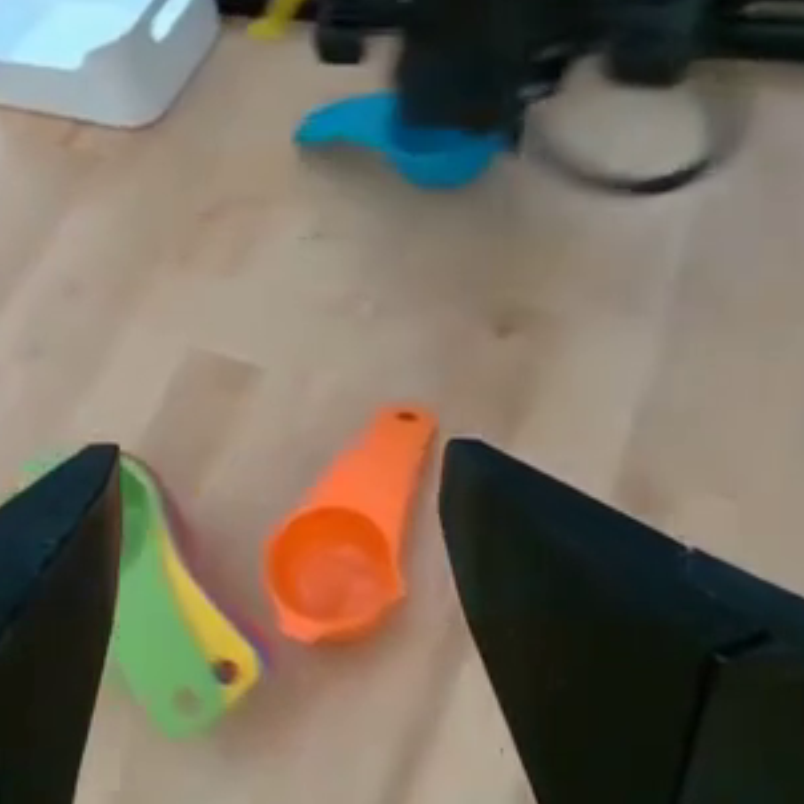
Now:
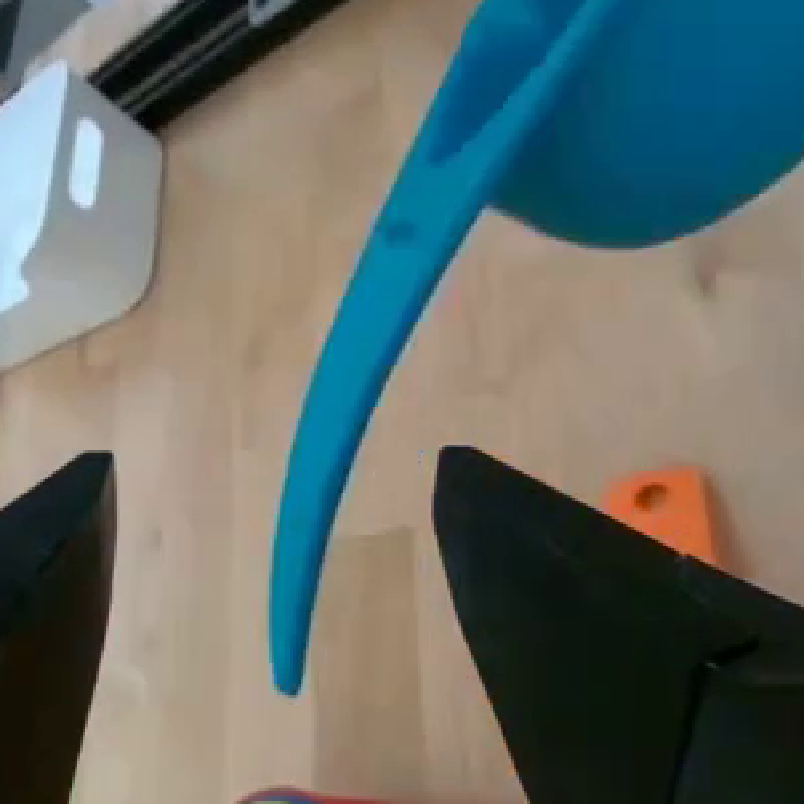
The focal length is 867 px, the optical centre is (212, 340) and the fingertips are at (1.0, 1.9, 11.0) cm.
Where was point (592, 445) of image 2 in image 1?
[390, 378]
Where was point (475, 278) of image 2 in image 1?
[383, 250]
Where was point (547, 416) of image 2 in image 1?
[377, 349]
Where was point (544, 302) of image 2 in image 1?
[412, 290]
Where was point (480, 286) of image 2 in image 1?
[382, 256]
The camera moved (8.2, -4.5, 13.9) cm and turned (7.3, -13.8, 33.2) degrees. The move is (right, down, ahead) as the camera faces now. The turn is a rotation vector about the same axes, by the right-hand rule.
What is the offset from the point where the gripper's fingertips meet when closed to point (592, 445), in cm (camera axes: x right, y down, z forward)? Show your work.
In image 1: (390, 378)
Lens distortion: small
With the camera's turn undone = (390, 378) rotated by (-7.3, 13.8, -33.2) degrees = (637, 315)
Disparity in y = 315 - 445 = -130 px
Pixels from centre = 315 - 340 = -25 px
Depth = (focal length × move down - pixels from centre × move ahead) / disparity = (867 × (-4.5) - (-25) × 13.9) / (-130) = (-3901.5 - (-347.5)) / (-130) = -3554 / (-130) = 27.3 cm
Right of the camera ≈ 12.1 cm
Down from the camera ≈ 3.4 cm
Offset = (right, down, depth) - fingertips = (12.1, 3.4, 27.3) - (1.0, 1.9, 11.0) = (11.1, 1.5, 16.3) cm
Between the fingers? no
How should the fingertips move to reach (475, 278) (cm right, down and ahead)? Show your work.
In image 1: (383, 250)
Lens distortion: small
With the camera's turn undone = (383, 250) rotated by (-7.3, 13.8, -33.2) degrees = (547, 208)
Disparity in x = 547 - 475 = 72 px
Pixels from centre = 547 - 212 = 335 px
Depth = (focal length × move right - pixels from centre × move ahead) / disparity = (867 × 8.2 - 335 × 13.9) / 72 = (7109.4 - 4656.5) / 72 = 2452.9 / 72 = 34.1 cm
Right of the camera = (x - centre x) × depth / focal length = (475 - 212) × 34.1 / 867 = 10.3 cm
Down from the camera = (y - centre y) × depth / focal length = (278 - 340) × 34.1 / 867 = -2.4 cm
Offset = (right, down, depth) - fingertips = (10.3, -2.4, 34.1) - (1.0, 1.9, 11.0) = (9.3, -4.3, 23.1) cm
Between the fingers? no
